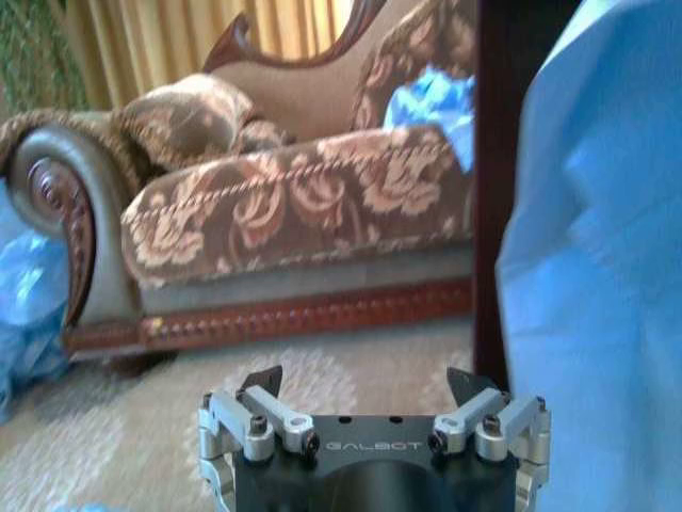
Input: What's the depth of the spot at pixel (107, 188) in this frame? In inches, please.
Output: 37.6in.
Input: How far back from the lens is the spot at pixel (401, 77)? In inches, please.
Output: 53.9in.
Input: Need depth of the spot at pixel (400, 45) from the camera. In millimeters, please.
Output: 1394mm.
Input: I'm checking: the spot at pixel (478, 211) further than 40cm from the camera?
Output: Yes.
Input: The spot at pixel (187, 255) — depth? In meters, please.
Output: 0.908m.
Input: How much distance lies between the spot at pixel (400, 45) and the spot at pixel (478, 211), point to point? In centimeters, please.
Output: 102.6cm.
